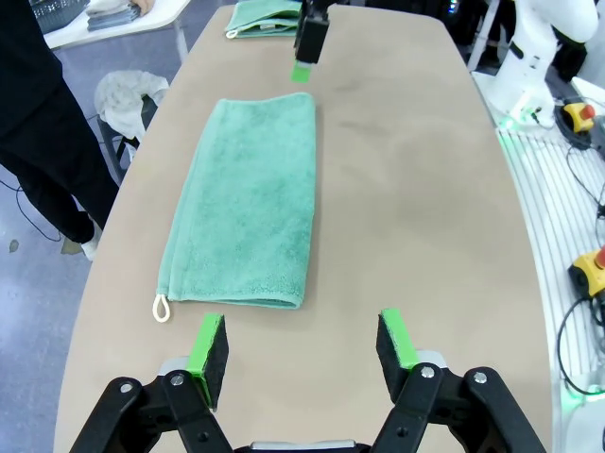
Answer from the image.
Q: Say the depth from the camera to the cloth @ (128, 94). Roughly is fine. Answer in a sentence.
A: The range from the camera to the cloth @ (128, 94) is 47 inches.
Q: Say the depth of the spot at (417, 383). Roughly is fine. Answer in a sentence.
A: The range from the camera to the spot at (417, 383) is 4 inches.
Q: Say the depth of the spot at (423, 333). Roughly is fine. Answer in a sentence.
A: The range from the camera to the spot at (423, 333) is 14 inches.
